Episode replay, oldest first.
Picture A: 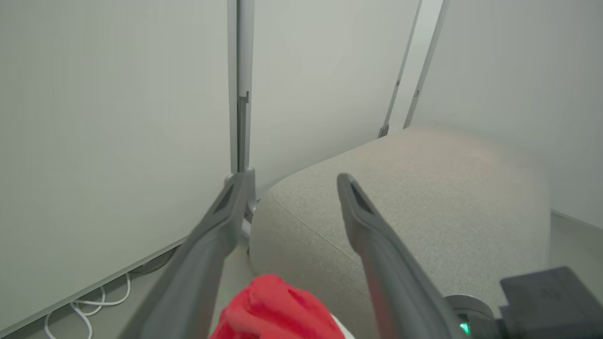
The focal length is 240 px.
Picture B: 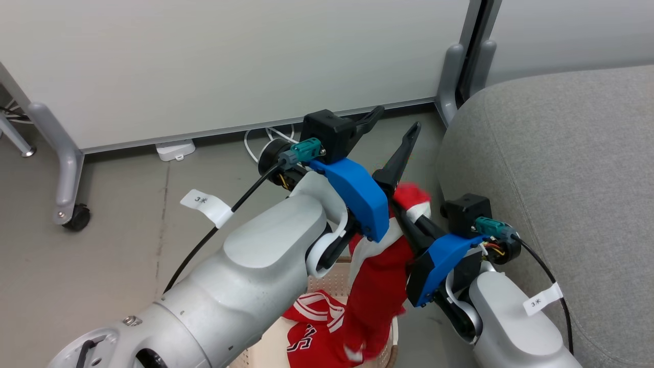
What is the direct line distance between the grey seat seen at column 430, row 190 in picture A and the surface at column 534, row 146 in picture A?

87.6 cm

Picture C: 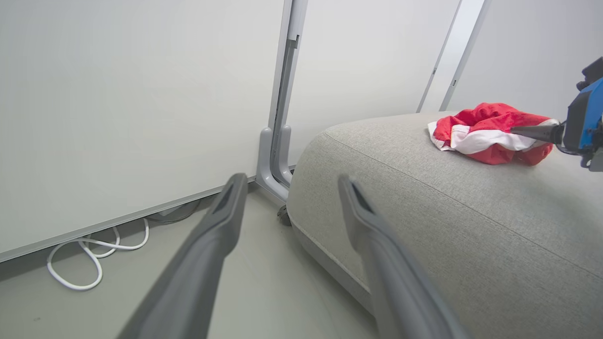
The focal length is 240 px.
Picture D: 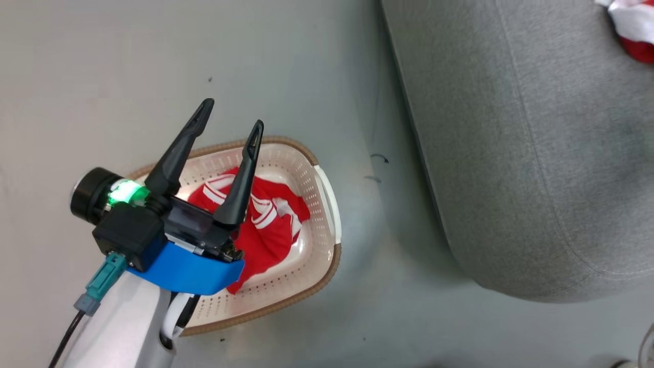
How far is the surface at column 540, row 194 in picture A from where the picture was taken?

67.9 cm

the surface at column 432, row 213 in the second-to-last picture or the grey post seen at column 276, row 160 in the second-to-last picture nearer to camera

The surface at column 432, row 213 in the second-to-last picture

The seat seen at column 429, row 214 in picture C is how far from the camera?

33.4 cm

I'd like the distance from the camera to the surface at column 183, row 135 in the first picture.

60.7 cm

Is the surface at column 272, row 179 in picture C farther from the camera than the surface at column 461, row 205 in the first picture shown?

Yes

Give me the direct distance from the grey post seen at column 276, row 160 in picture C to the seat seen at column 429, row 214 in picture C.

54.4 cm

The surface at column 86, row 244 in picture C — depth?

53.2 cm

